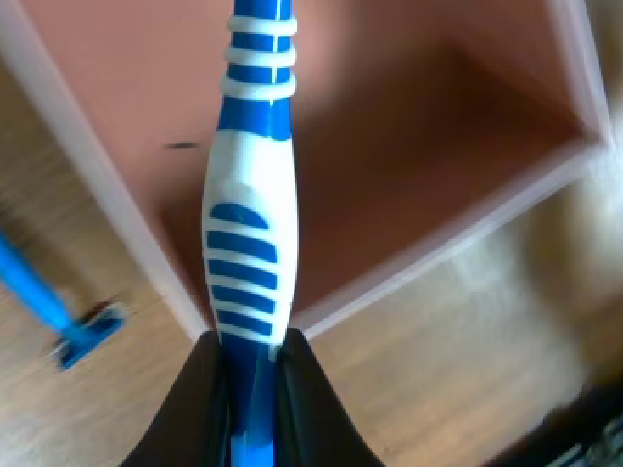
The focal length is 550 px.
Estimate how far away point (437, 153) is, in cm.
30.6
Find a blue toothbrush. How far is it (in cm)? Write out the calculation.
Location: (250, 196)
Edges: (209, 163), (292, 163)
Size in the image = 292 - 209 = 83 px
True size ≈ 1.1 cm
Distance from the camera = focal length · true size / size in the image = 550 · 1.1 / 83 = 7.3 cm
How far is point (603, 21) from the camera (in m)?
0.33
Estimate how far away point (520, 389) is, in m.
0.39
